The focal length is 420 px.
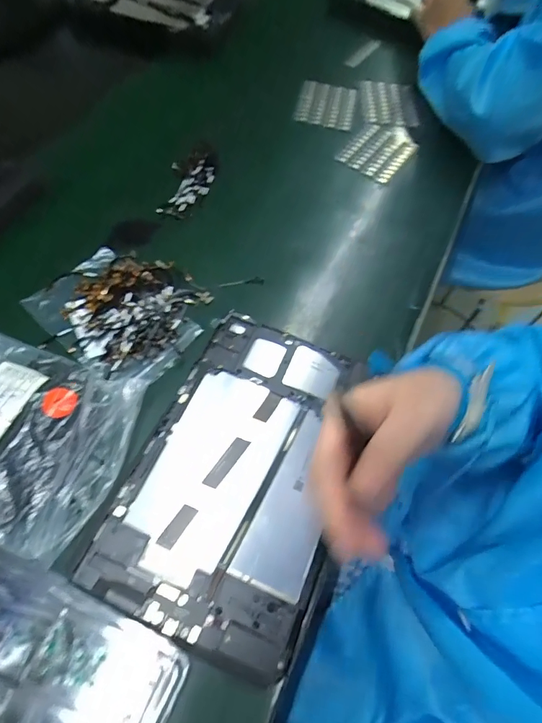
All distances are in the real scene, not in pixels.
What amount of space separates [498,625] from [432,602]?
0.206 ft

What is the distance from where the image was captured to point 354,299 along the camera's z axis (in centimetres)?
44.5

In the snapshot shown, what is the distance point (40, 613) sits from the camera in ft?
0.851

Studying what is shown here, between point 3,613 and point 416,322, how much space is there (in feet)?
1.327

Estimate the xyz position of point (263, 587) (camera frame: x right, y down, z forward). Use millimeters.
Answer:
(-5, 151, 280)

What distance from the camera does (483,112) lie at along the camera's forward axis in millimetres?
514

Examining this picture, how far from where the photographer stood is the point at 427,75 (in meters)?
0.625

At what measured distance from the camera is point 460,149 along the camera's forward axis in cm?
56.1

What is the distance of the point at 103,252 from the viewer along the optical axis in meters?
0.432

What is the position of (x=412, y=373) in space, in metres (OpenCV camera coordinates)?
(0.086, 0.007, 0.255)

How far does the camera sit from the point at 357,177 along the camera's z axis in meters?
0.536

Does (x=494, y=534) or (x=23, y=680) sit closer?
(x=23, y=680)

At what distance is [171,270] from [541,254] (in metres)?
0.686

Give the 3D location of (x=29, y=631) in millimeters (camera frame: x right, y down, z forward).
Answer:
(-147, 164, 254)

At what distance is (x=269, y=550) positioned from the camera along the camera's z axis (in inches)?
11.54

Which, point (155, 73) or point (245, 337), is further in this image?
point (155, 73)

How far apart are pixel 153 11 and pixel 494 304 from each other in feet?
2.613

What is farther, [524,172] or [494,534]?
[524,172]

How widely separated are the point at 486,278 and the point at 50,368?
2.531 ft

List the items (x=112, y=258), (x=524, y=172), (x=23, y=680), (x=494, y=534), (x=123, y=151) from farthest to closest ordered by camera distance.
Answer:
(x=123, y=151) → (x=524, y=172) → (x=112, y=258) → (x=494, y=534) → (x=23, y=680)

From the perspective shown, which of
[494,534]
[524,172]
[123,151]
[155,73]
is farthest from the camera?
[123,151]

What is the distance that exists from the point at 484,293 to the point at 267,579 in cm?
75.5

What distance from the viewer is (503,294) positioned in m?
0.840
